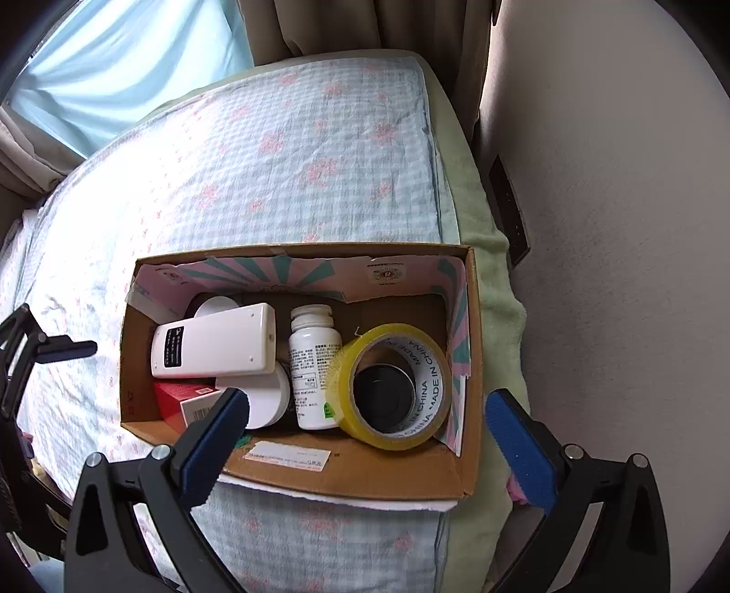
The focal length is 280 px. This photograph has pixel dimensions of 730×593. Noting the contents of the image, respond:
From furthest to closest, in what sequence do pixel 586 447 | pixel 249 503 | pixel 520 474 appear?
1. pixel 586 447
2. pixel 249 503
3. pixel 520 474

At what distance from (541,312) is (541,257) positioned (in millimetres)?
97

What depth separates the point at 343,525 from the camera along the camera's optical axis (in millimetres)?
225

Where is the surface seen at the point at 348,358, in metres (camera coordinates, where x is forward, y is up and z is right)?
(0.195, -0.033, -0.013)

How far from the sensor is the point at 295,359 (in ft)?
0.753

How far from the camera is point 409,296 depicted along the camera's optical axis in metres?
0.267

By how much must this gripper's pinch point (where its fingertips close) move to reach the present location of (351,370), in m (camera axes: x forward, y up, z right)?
(0.062, -0.004, -0.011)

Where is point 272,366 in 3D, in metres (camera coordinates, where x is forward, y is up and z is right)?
(0.211, -0.043, -0.074)

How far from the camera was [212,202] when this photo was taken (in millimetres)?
334

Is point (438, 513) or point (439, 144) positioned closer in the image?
point (438, 513)

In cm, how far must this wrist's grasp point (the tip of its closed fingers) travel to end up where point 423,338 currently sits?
10.0

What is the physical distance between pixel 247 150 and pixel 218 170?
0.181 feet

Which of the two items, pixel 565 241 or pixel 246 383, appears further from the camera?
pixel 565 241

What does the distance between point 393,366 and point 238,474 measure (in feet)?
0.479

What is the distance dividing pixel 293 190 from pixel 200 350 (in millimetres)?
224

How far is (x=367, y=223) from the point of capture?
300 millimetres

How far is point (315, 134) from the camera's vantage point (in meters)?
0.344

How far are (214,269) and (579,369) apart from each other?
0.463 metres

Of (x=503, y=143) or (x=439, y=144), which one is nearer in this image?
(x=439, y=144)

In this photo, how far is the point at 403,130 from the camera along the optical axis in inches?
13.06

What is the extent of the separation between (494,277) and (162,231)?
473 mm

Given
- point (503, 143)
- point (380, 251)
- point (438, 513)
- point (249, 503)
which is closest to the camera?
point (380, 251)

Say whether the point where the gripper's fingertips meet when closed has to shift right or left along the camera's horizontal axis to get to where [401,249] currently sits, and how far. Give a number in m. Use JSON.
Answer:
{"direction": "right", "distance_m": 0.023}

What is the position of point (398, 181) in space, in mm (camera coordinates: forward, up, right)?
(312, 158, 40)

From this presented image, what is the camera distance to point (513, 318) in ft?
0.914

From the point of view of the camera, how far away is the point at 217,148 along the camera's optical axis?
366 mm

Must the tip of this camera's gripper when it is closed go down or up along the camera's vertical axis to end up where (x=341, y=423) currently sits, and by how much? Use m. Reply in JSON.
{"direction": "down", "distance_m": 0.048}
